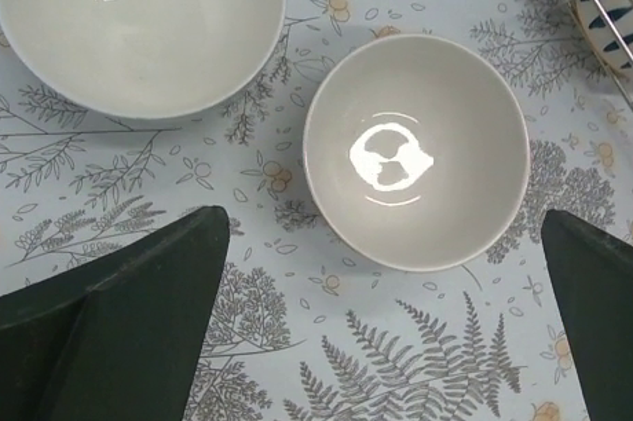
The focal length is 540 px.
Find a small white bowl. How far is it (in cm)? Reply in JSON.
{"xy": [417, 141], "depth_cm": 32.1}
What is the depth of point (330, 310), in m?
0.302
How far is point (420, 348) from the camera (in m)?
0.314
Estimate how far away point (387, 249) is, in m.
0.275
